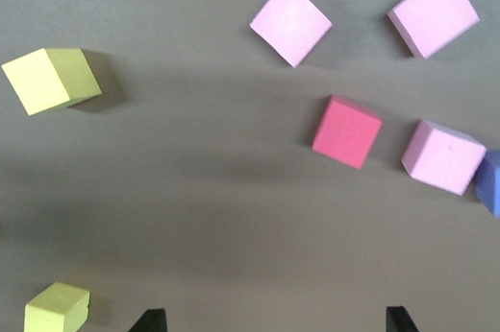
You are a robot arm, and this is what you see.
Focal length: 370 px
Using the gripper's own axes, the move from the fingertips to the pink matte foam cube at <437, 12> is 15 centimetres right, 20 centimetres up and 22 centimetres forward.
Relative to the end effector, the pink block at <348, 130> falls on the right.
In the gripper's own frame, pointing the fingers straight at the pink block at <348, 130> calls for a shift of 6 centimetres right and 8 centimetres up.
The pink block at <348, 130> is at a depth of 41 centimetres.
